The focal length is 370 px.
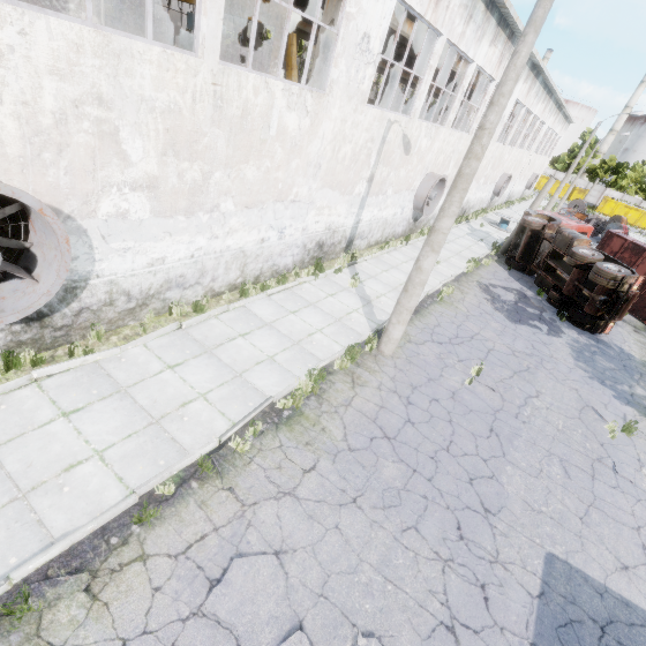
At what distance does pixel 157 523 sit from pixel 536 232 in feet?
70.3

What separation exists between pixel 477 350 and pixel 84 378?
10671mm

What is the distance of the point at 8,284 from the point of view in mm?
6096

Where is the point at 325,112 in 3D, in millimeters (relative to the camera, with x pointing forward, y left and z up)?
(10077, -80, 5694)

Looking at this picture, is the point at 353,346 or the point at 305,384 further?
the point at 353,346

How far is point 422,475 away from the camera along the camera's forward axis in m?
7.15

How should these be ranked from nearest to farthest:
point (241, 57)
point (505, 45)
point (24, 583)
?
point (24, 583) < point (505, 45) < point (241, 57)

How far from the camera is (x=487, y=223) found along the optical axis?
97.0 feet

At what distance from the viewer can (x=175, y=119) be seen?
22.6 feet

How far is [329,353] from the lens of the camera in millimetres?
9599

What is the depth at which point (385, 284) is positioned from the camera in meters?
14.2

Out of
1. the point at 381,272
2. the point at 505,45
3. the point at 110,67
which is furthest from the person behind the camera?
the point at 505,45

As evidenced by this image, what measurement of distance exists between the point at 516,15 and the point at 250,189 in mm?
15329

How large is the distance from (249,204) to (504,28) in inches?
623

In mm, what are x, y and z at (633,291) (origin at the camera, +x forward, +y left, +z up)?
(14719, -12386, 1250)

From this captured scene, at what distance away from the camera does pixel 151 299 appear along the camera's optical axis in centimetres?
859

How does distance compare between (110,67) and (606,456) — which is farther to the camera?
(606,456)

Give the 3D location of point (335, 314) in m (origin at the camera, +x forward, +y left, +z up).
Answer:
(11.34, -0.37, 0.26)

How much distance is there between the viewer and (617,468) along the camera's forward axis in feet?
29.0

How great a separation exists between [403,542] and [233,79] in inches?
358

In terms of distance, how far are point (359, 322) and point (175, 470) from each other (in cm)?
690

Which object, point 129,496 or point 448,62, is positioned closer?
point 129,496

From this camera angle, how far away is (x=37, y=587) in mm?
4260
